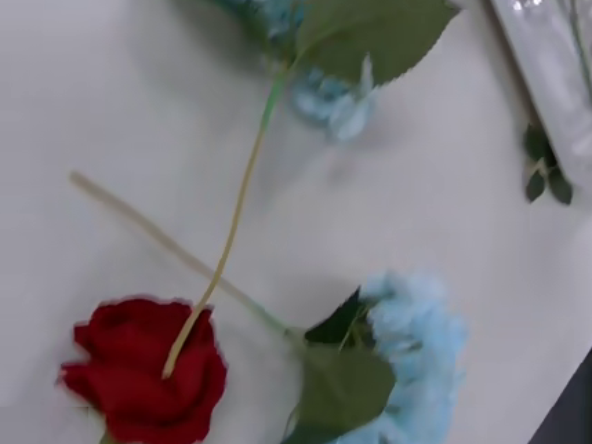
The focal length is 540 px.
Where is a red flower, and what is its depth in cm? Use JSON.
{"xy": [127, 350], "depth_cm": 25.7}
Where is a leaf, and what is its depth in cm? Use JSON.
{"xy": [392, 14], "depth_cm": 34.0}
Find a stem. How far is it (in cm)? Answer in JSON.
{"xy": [276, 87], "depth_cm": 40.5}
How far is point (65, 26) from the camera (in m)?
0.325
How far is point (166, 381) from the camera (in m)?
0.267
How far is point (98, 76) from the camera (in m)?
0.333
